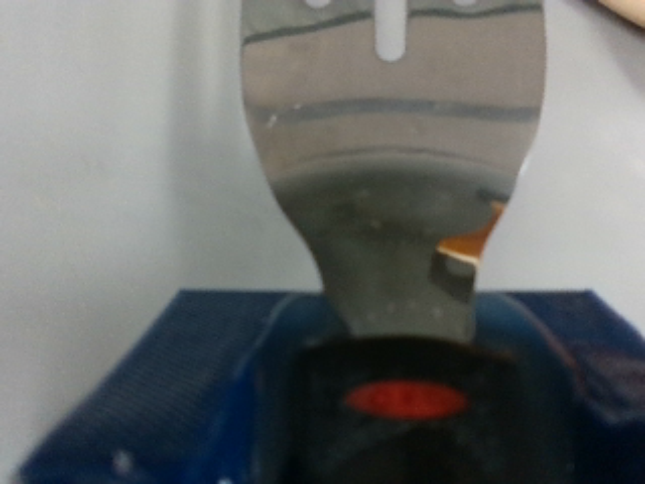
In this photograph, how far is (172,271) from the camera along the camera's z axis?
15.0cm

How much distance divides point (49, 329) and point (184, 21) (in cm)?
8.8

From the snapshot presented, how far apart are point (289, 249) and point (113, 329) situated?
4.5 centimetres

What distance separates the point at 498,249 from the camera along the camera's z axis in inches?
6.12

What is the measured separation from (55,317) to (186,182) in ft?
0.14

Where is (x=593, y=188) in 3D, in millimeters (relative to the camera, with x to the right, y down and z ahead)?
(68, -14, 162)

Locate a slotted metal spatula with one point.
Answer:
(394, 162)

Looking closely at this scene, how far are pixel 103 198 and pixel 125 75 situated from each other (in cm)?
3.5

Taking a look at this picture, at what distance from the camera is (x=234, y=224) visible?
0.15 metres

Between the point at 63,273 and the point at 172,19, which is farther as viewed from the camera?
the point at 172,19

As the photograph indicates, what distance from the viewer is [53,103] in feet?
0.53

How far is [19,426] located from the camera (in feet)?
0.46

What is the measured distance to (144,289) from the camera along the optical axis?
148 millimetres

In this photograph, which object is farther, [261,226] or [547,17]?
[547,17]

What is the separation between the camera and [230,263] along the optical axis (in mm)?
151

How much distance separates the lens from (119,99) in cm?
16.1

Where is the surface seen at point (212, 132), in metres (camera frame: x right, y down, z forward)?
(-0.031, -0.028, 0.161)
